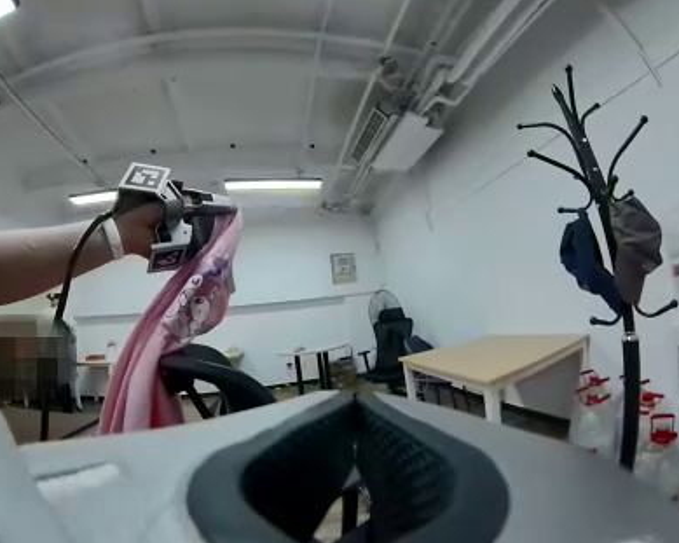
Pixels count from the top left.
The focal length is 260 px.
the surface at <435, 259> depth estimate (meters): 3.26
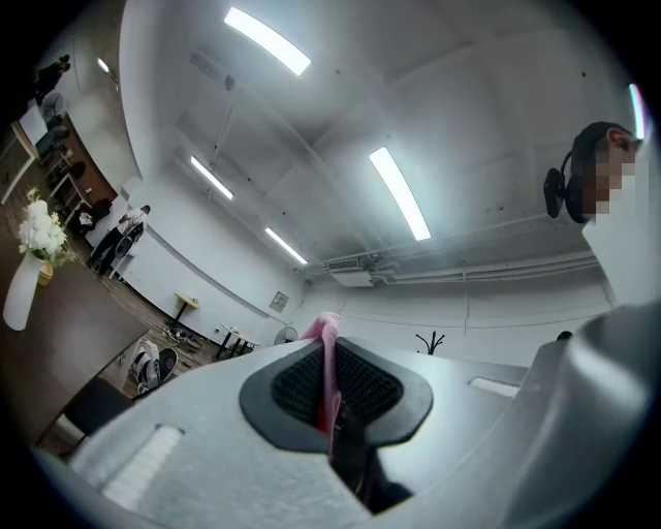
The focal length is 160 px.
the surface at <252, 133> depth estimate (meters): 2.19
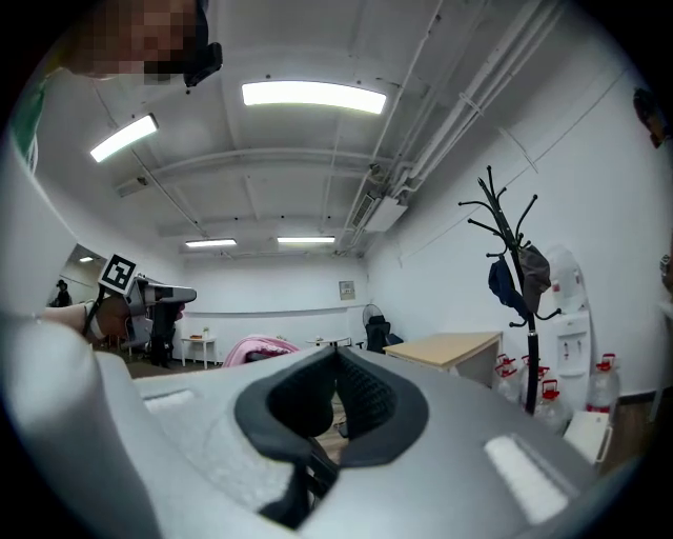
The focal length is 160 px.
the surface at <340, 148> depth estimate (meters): 2.18
